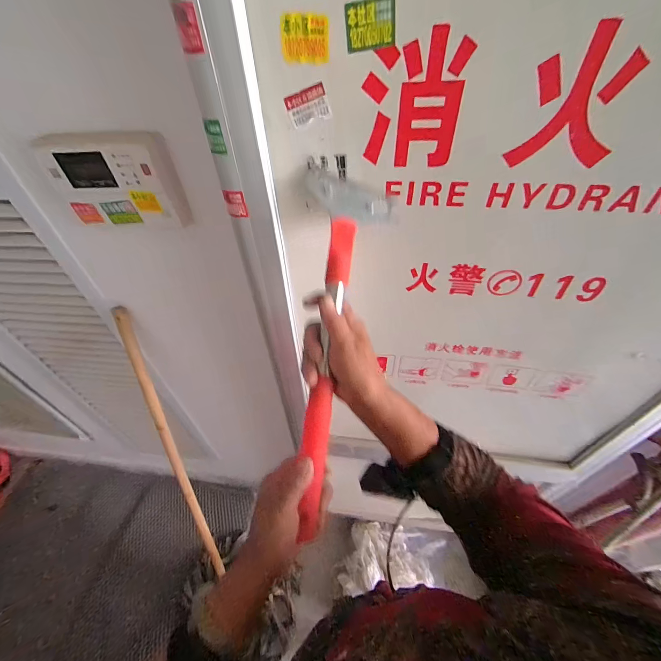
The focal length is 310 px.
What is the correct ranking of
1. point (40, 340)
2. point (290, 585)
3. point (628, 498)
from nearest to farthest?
point (628, 498), point (40, 340), point (290, 585)

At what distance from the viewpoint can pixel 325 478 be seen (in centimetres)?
33.7

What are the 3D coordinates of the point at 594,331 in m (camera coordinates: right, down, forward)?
(0.392, 0.002, 0.455)

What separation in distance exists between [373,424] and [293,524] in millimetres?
128

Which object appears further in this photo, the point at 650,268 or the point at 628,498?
the point at 628,498

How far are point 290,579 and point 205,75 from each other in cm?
150.7

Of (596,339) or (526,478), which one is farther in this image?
(526,478)

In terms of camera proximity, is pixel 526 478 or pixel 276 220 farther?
pixel 526 478

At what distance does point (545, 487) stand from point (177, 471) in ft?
3.187

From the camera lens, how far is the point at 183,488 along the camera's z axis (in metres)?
0.862

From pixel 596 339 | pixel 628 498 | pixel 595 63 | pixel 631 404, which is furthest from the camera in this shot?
pixel 628 498

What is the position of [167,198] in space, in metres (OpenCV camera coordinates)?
(-0.237, -0.192, 0.447)

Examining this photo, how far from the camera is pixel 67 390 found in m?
1.000

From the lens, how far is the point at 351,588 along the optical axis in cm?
110.0

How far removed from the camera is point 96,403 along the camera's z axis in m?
1.096

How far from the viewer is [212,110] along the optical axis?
29.1 cm

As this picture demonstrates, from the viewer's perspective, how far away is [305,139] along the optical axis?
1.023ft

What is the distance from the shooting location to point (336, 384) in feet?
1.073

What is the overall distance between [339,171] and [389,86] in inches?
3.33

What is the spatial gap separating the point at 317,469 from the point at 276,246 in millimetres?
265

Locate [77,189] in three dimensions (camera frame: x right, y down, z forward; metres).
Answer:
(-0.376, -0.210, 0.456)

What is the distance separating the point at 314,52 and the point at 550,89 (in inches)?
8.06

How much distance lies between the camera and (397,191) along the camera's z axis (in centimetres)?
34.2
